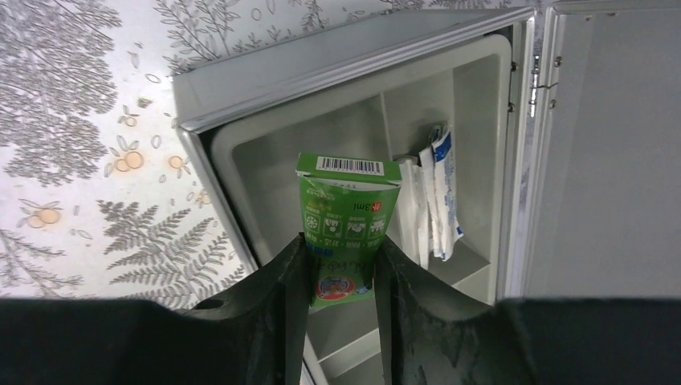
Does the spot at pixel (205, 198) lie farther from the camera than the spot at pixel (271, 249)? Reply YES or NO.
YES

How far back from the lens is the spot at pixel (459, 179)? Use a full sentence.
The camera depth at the spot at pixel (459, 179) is 22.4 centimeters.

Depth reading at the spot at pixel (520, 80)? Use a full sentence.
The spot at pixel (520, 80) lies at roughly 16.9 centimeters from the camera.

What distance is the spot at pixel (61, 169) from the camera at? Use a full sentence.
Seen from the camera, the spot at pixel (61, 169) lies at a depth of 20.3 centimeters.

